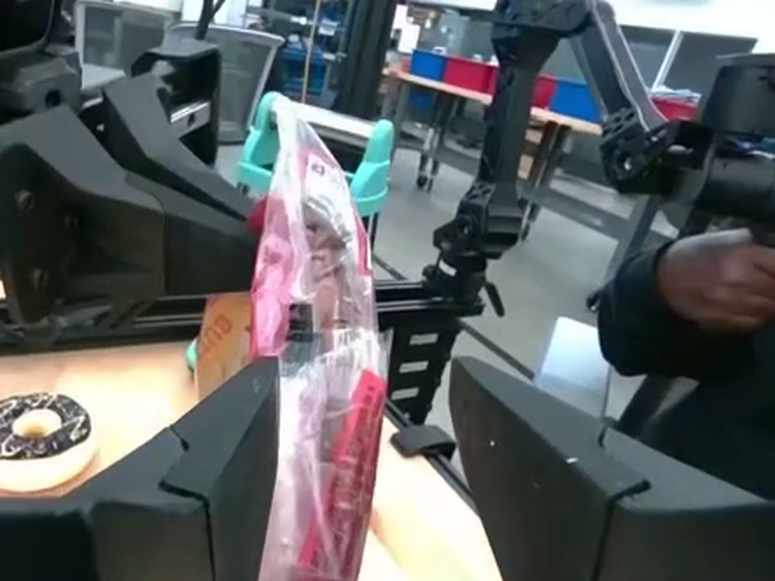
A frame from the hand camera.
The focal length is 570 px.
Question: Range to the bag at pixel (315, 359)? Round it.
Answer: 12 centimeters.

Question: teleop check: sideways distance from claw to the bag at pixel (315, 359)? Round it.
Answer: Left by 1 centimeter.

